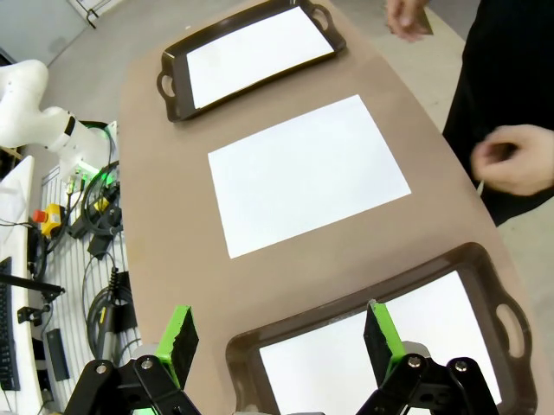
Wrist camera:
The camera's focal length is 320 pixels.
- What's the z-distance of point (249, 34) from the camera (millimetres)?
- 574 millimeters
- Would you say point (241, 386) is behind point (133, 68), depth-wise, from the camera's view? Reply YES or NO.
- NO
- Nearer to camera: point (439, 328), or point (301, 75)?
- point (439, 328)
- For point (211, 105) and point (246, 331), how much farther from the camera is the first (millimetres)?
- 121 millimeters
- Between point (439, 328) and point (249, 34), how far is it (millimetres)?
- 620 millimeters
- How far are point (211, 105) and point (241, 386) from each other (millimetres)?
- 449 millimeters
